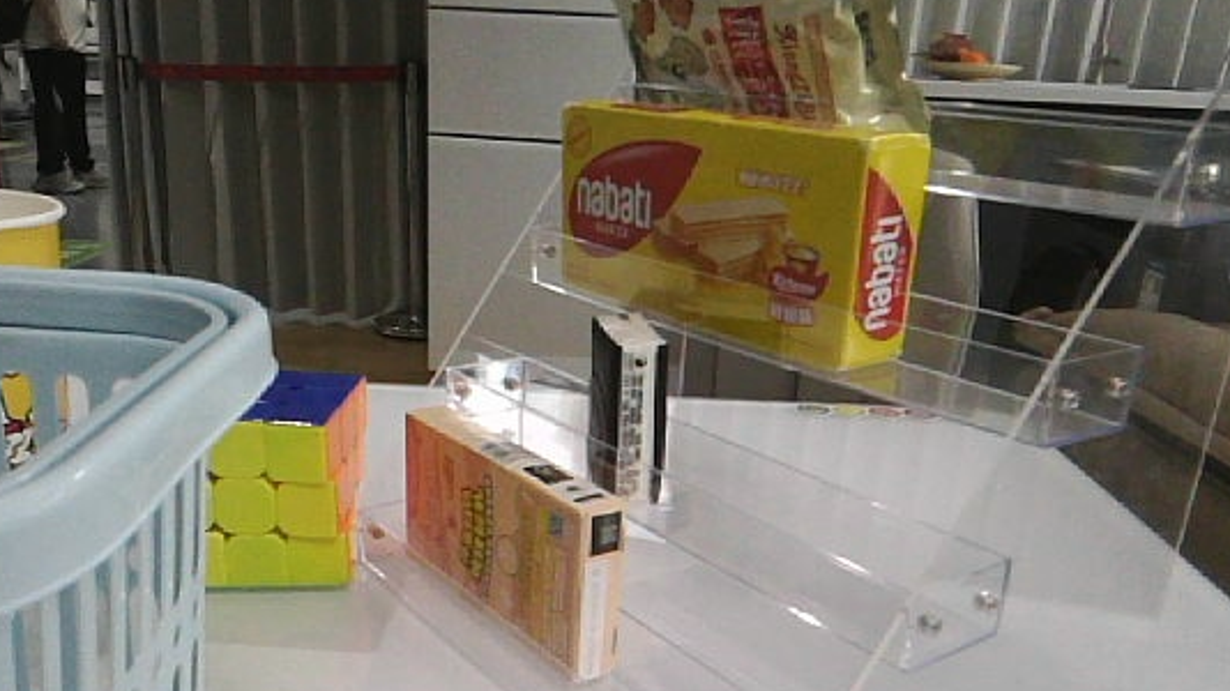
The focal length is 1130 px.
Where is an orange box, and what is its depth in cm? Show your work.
Location: (763, 231)
Endpoints: (725, 335), (749, 115)
Size in the image = √((749 − 725)² + (335 − 115)²) = 221 px
Physical size ≈ 9.1 cm
Distance = focal length × physical size ÷ size in the image = 1130 × 9.1 ÷ 221 = 46.5 cm
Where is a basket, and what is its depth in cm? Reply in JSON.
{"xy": [40, 565], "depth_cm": 20.6}
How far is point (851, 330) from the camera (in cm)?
45.1
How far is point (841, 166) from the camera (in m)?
0.433
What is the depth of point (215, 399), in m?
0.288
